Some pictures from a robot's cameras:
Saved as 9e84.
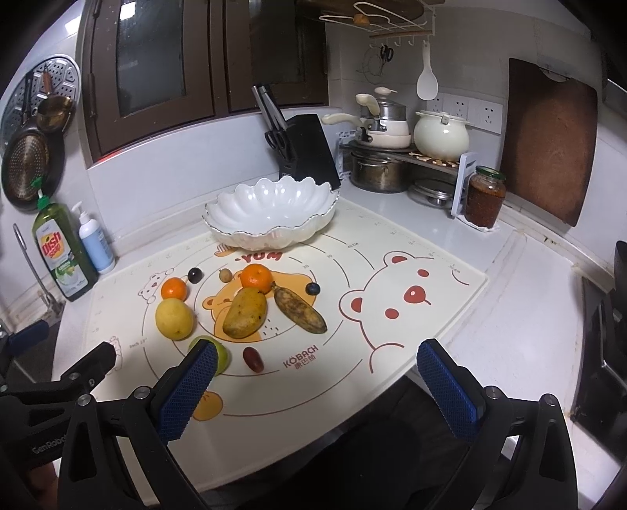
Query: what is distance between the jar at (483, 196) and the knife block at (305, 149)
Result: It's about 18.0 inches.
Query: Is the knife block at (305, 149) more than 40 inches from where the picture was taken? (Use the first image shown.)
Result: No.
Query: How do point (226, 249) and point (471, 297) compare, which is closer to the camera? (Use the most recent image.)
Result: The closer one is point (471, 297).
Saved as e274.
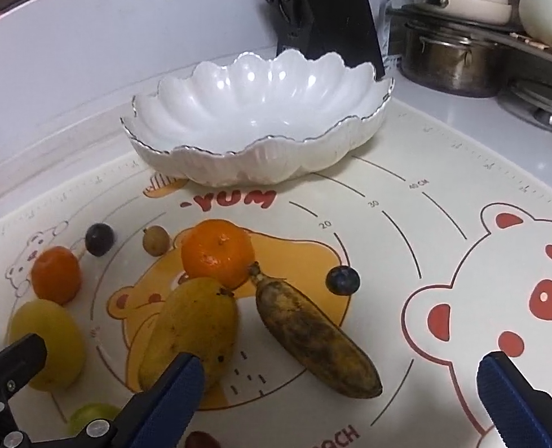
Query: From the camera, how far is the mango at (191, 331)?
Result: Maybe 6.8 inches.
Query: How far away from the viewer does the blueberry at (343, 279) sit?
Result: 8.5 inches or so.
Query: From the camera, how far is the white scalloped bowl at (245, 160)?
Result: Looks like 10.2 inches.
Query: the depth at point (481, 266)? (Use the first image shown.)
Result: About 15.3 inches.
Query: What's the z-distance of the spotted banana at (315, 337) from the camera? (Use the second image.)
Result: Roughly 6.8 inches from the viewpoint.
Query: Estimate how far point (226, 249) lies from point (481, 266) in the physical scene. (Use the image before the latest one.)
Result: Approximately 19.9 inches.
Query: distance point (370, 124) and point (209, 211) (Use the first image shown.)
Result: It's about 19.3 inches.
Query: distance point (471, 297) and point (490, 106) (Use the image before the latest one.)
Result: Around 21.8 inches, point to point.
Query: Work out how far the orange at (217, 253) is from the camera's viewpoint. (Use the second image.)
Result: The depth is 8.4 inches.
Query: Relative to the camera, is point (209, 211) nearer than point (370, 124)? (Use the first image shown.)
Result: Yes.
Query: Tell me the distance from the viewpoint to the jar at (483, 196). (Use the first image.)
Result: 18.0 inches, roughly.
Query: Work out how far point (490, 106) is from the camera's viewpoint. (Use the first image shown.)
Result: The depth is 16.5 inches.
